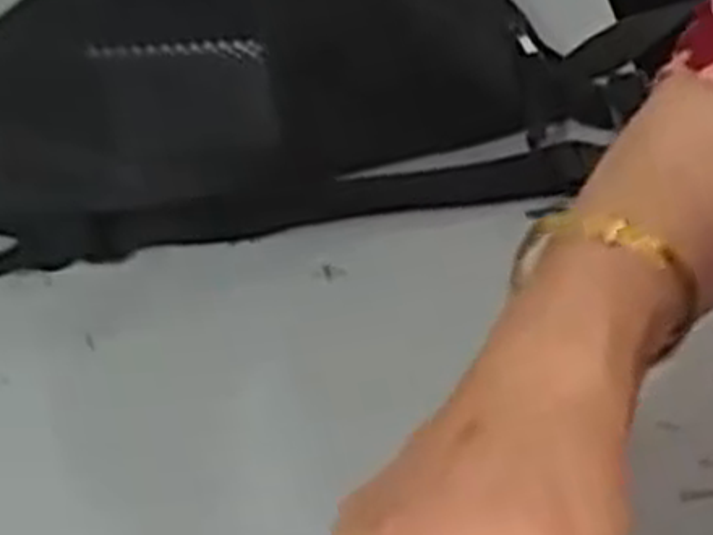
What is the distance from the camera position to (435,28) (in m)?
0.578

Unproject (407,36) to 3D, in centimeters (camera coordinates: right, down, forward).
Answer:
(2.3, -10.5, 57.3)

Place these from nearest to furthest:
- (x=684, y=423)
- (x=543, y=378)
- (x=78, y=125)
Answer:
(x=543, y=378) < (x=684, y=423) < (x=78, y=125)

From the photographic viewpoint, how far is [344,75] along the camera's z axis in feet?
1.816

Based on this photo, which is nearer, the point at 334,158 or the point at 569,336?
the point at 569,336

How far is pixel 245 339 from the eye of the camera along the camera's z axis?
547 mm

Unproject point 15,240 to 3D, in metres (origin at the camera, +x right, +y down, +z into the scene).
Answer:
(-0.154, -0.012, 0.574)

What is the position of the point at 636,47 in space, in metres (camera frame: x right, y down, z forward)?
(0.129, -0.102, 0.573)

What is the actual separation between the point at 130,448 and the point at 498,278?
6.92 inches

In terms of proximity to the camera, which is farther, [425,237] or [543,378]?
[425,237]

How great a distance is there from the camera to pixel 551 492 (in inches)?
11.14

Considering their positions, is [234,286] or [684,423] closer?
[684,423]

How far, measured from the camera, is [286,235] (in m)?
0.568

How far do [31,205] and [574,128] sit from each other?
251 mm

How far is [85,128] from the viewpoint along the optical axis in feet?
1.817

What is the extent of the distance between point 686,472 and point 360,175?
7.82 inches

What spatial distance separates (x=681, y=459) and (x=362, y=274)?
163 mm

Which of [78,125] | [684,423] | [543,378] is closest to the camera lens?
[543,378]

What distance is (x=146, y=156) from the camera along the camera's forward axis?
0.562 meters

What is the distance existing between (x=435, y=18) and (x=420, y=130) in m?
0.053

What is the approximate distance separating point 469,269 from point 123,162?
16.1cm

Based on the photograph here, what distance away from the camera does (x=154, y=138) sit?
55.7cm

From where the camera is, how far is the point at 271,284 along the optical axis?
21.95 inches
